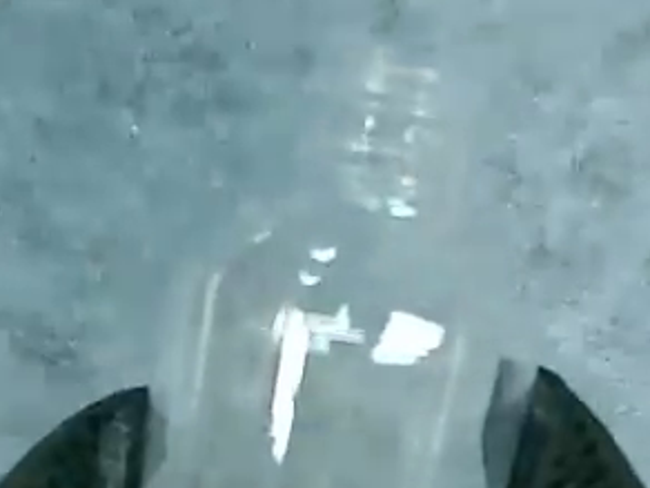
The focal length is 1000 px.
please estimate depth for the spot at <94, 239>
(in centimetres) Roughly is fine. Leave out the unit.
15
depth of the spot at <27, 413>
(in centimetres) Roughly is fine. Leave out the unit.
15
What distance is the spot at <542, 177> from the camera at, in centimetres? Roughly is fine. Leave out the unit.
15
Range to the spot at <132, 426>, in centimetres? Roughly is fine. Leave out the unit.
11
